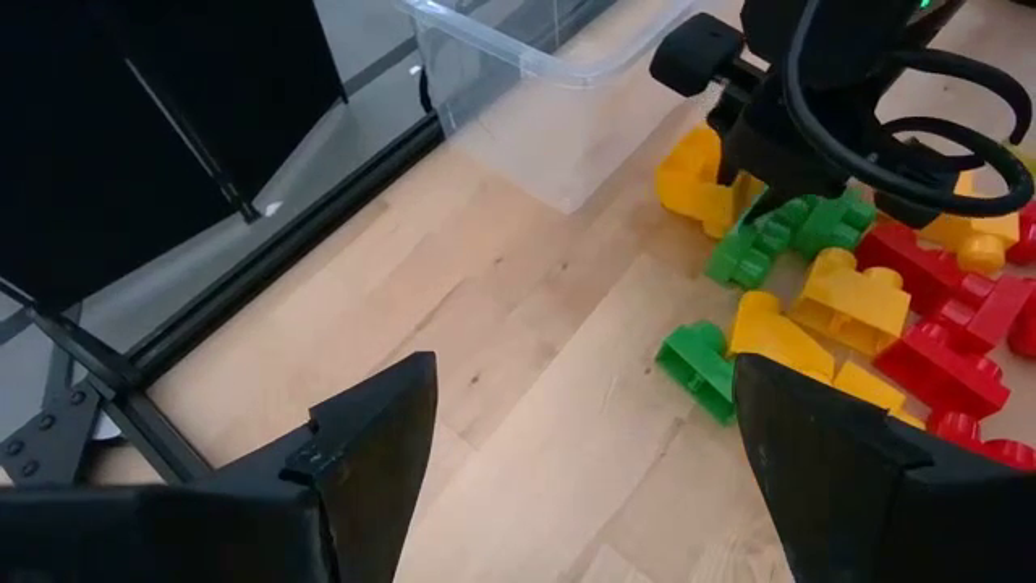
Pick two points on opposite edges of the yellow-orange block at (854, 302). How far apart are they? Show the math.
Real span ≈ 5.5 cm
Edge pixels: (837, 339), (870, 268)
Apparent span = √((870 - 837)² + (339 - 268)²) = 78 px
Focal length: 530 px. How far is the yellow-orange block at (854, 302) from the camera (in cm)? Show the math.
Depth = focal length · real span / apparent span = 530 · 5.5 / 78 = 37.4 cm
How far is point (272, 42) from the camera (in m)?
1.479
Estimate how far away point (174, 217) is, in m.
1.423
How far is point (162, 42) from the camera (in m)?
1.170
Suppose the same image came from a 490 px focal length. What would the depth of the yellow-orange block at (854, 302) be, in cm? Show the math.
Depth = focal length · real span / apparent span = 490 · 5.5 / 78 = 34.6 cm
